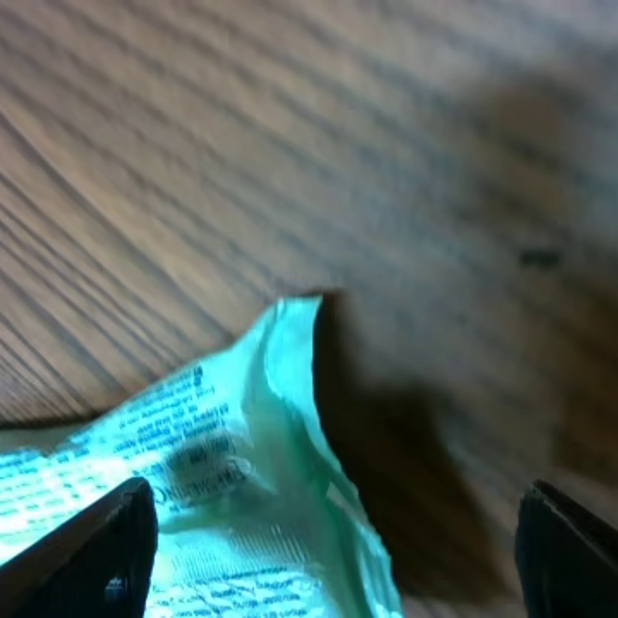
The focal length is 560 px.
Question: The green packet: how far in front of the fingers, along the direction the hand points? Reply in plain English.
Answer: Looks like 1.3 centimetres.

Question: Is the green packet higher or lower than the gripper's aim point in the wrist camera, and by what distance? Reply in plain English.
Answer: Moving 2.4 centimetres down aligns it.

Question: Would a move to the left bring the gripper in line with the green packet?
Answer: Yes.

